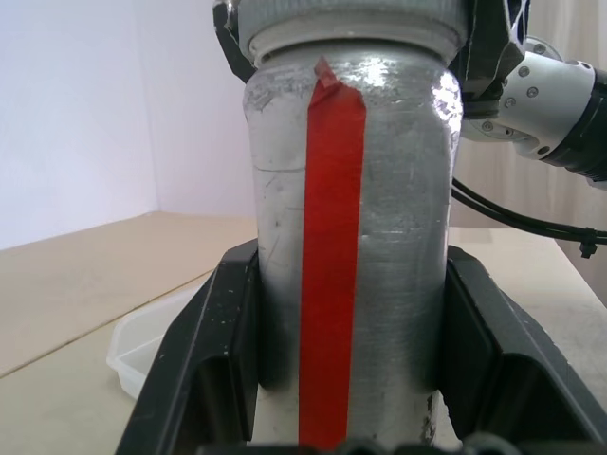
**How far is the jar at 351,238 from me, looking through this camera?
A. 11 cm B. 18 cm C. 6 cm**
C

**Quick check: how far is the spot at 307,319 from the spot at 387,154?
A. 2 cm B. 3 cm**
B

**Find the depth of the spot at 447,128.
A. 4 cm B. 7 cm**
B

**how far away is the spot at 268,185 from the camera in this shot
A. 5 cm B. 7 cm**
B

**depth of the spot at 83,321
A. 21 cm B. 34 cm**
B

